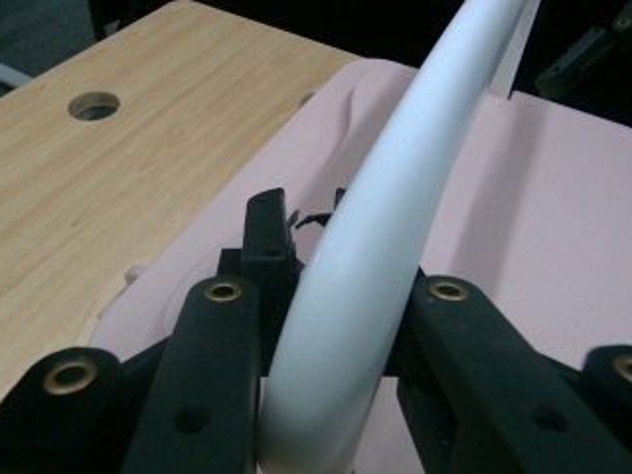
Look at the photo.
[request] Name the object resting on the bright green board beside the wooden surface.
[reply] The board is pale pink, not green.
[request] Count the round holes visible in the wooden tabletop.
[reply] Just one
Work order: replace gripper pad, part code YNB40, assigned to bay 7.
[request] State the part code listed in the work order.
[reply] The part code listed is YNB40.
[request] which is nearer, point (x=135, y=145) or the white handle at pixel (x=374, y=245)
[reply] The white handle at pixel (x=374, y=245) is in front.
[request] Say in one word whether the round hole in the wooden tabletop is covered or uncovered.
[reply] Uncovered
